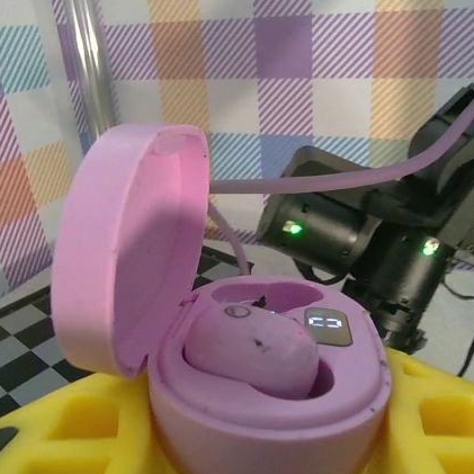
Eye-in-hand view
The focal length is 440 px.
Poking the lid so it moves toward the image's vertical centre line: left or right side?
left
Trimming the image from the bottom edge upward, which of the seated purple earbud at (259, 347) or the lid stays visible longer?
the lid
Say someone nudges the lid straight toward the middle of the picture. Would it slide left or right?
right
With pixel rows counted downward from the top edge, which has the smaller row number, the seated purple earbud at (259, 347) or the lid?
the lid
